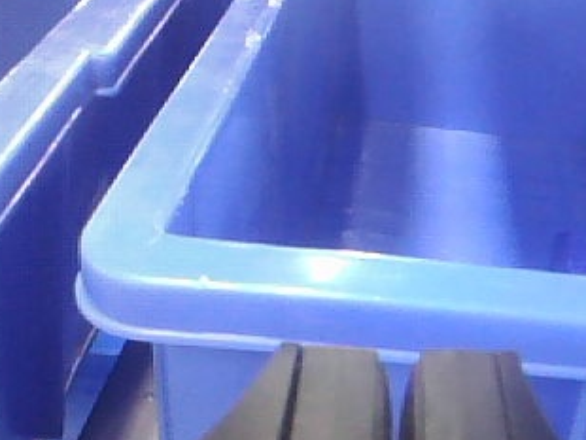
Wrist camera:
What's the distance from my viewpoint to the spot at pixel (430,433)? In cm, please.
9.8 centimetres.
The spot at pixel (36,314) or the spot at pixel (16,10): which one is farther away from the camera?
The spot at pixel (16,10).
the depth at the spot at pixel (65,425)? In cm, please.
35.5 centimetres.
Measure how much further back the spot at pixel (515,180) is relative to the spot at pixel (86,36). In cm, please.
27.9 centimetres.
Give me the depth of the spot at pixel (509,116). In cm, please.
63.9 centimetres.
